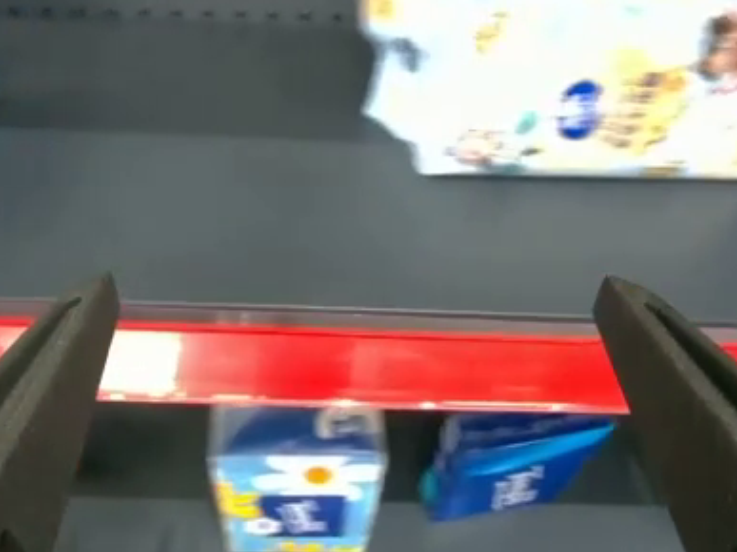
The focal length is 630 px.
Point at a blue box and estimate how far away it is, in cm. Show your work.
Location: (298, 457)
Edges: (212, 481), (381, 481)
Size in pixels = 381 - 212 = 169 px
Actual size ≈ 14.1 cm
Depth = focal length × actual size / size in pixels = 630 × 14.1 / 169 = 52.6 cm
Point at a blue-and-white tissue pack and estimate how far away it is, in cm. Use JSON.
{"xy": [557, 75], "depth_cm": 32.2}
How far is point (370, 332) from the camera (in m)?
0.296
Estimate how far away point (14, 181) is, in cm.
35.6
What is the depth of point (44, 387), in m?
0.093
